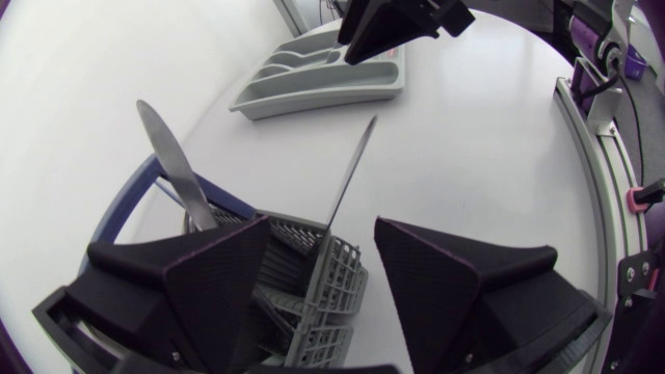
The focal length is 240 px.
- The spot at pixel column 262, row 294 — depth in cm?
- 12.8 centimetres
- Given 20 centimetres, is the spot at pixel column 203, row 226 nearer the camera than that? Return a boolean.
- true
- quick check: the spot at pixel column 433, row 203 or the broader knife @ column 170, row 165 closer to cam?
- the broader knife @ column 170, row 165
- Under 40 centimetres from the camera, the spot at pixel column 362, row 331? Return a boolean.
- true
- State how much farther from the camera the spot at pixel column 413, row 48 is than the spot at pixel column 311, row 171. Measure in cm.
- 9.0 centimetres
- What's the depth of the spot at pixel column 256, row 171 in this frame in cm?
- 39.5 centimetres
